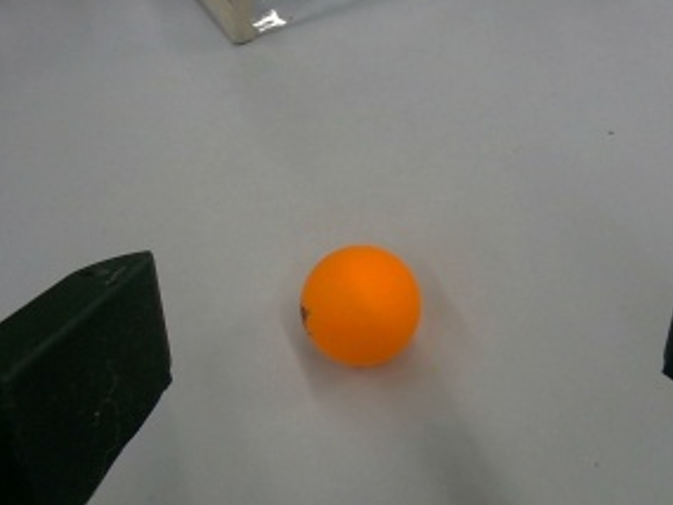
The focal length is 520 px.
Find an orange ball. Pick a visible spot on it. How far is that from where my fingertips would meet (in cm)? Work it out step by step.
Where the fingertips would meet: at (419, 308), depth ≈ 11.2 cm
Orange ball: at (360, 296), depth ≈ 15.9 cm
Forward = object depth - fingertip depth = 15.9 - 11.2 = 4.7 cm
Right of the fingertips ≈ -1.5 cm
Down from the fingertips ≈ -0.1 cm
Straight-line distance = √(forward² + right² + down²) = √(4.7² + (-1.5)² + (-0.1)²) = 4.9 cm
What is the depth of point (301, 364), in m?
0.185
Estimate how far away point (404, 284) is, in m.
0.165
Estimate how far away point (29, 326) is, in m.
0.065
